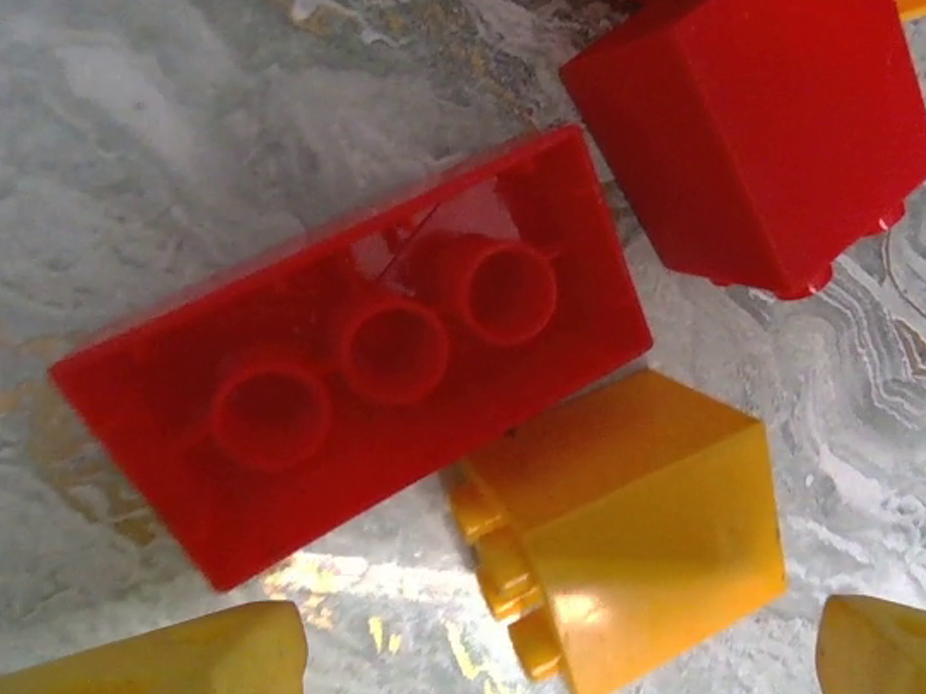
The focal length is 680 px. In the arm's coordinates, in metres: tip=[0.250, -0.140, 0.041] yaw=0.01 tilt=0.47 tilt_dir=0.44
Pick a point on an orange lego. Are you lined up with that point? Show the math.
Orange lego: at (635, 520)
Going straight down, the gripper lands at: (558, 636)
Offset right in the image: about 0.010 m
Offset up in the image: about 0.016 m
Image right, in the arm's axes = (cos(yaw), sin(yaw)) = (cos(0.01), sin(0.01)) = (1.000, 0.010)
Image up, in the arm's axes = (-sin(yaw), cos(yaw)) = (-0.010, 1.000)
Move = offset right * image right + offset up * image up = 0.010 * (1.000, 0.010) + 0.016 * (-0.010, 1.000) = (0.010, 0.016) m
New position = tip + move = (0.250, -0.140) + (0.010, 0.016) = (0.260, -0.124) m
Distance to move = sqrt(0.010^2 + 0.016^2) = 0.019 m
Lined up (within 0.02 m)? 0.019 < 0.02, so yes
